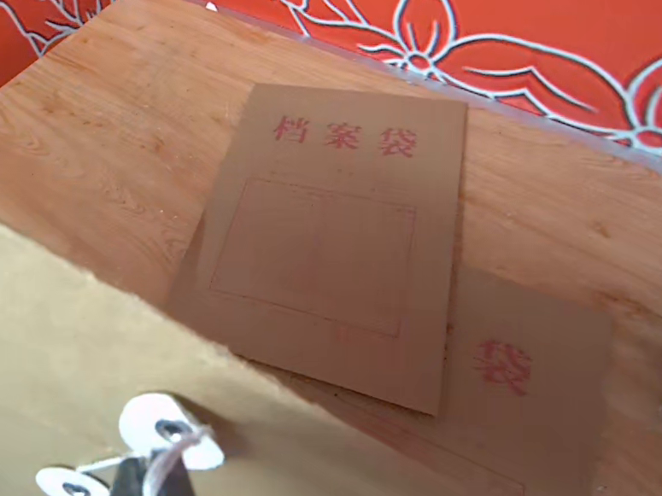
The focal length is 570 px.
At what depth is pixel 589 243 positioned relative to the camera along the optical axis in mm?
594

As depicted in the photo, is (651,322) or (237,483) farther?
(651,322)

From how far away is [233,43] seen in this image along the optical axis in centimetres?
77.2

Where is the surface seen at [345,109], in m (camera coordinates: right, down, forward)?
(0.012, -0.151, 0.691)

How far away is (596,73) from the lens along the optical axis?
25.50 inches

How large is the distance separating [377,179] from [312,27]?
0.896 feet

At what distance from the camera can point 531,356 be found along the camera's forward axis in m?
0.533

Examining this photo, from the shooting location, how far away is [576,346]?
1.771 feet

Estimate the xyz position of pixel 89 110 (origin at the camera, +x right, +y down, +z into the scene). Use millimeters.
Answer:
(-316, -167, 696)

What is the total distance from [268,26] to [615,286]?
0.510 meters

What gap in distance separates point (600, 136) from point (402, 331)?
0.308 meters

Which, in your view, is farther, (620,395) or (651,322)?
(651,322)

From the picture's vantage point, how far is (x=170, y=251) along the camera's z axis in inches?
22.78

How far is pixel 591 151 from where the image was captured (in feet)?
2.157

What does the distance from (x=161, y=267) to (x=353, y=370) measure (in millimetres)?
201

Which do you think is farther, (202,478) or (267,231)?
(267,231)

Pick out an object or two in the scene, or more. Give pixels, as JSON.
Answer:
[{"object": "white string", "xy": [167, 463]}]

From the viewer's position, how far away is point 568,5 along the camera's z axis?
0.614m
